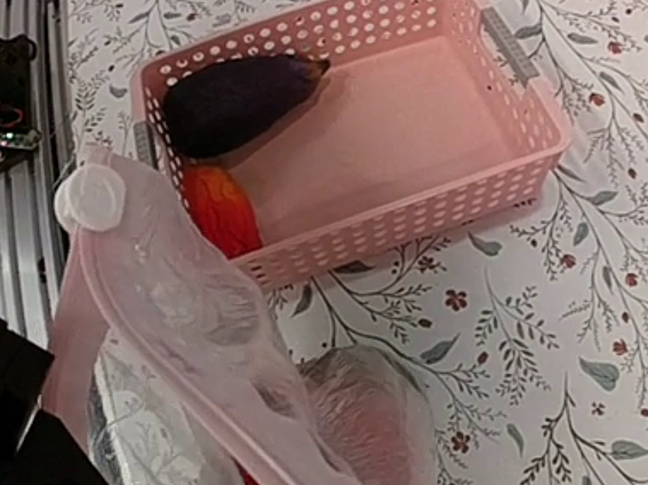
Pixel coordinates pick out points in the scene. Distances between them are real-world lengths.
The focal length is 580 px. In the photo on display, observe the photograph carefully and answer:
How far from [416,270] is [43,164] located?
1.244 ft

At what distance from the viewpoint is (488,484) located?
1.188 ft

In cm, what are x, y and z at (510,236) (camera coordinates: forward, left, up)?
(43.4, -14.4, 0.5)

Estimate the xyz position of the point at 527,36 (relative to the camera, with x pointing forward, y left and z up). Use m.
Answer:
(0.514, -0.194, 0.200)

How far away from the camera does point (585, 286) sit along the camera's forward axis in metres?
0.408

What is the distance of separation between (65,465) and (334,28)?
43.0 centimetres

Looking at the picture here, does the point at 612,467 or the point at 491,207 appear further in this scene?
the point at 491,207

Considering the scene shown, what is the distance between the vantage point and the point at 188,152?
1.516ft

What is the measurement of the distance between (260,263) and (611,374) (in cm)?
26.2

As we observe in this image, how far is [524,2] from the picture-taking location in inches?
21.02

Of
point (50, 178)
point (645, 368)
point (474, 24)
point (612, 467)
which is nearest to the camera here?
point (612, 467)

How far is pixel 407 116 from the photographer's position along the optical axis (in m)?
0.489

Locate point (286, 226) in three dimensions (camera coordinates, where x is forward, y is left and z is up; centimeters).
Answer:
(46.2, 3.0, 1.3)

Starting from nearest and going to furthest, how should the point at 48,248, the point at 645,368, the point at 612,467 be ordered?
the point at 612,467 < the point at 645,368 < the point at 48,248

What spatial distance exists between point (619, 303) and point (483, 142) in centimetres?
17.3

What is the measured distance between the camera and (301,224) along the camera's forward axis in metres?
0.461

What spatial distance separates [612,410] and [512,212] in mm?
171

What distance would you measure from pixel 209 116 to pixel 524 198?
0.255m

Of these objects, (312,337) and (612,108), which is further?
(612,108)

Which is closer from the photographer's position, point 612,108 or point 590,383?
point 590,383

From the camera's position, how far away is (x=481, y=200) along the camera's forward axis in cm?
40.8

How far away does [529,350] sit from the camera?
1.297ft

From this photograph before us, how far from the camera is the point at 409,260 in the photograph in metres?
0.438
